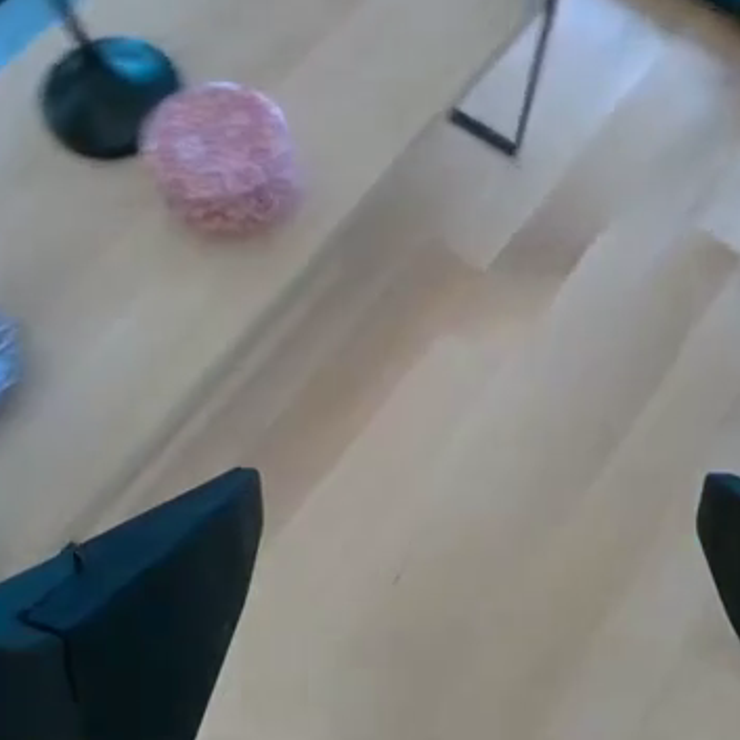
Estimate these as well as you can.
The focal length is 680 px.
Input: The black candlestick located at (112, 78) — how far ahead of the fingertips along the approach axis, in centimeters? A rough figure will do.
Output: 25 cm
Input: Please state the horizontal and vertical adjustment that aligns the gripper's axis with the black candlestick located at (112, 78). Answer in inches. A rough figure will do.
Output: 6 in left, 3 in up
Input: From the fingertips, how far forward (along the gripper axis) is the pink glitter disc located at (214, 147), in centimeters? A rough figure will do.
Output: 20 cm
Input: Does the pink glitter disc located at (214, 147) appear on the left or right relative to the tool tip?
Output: Left
